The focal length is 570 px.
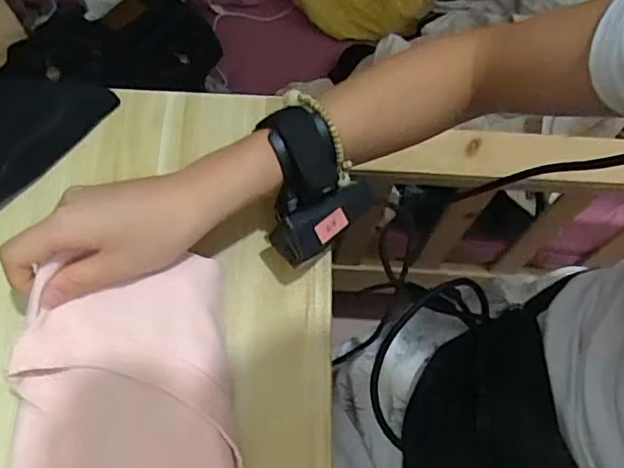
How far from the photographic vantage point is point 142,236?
31.5 centimetres

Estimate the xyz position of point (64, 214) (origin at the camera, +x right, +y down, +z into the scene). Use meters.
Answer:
(-0.136, -0.011, 0.303)

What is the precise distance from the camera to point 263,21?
3.298 ft

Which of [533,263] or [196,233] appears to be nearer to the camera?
[196,233]

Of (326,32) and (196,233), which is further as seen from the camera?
(326,32)

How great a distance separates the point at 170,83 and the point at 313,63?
28.9cm

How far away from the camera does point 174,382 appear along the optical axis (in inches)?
12.57

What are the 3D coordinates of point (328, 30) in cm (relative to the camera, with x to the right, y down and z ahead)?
(2.6, -36.3, 102.5)

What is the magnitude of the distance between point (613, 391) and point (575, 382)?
2.9 centimetres

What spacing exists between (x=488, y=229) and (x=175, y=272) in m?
0.544

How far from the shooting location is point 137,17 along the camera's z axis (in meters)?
0.818

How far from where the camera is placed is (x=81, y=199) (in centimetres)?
31.1

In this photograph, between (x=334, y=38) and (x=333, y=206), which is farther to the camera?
(x=334, y=38)

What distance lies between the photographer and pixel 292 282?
0.387 metres

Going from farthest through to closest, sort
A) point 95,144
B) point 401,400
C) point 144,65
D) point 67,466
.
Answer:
point 144,65 → point 401,400 → point 95,144 → point 67,466

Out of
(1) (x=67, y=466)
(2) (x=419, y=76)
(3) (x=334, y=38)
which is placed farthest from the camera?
(3) (x=334, y=38)

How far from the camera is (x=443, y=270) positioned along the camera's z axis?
2.890ft

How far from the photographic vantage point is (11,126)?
43.9cm

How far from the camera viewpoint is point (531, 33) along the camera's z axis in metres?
0.344

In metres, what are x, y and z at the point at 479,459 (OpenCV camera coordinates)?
(0.127, 0.173, 0.444)

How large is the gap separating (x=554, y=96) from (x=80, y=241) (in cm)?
28.6

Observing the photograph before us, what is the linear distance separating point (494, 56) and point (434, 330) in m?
0.262

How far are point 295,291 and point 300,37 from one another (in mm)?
746
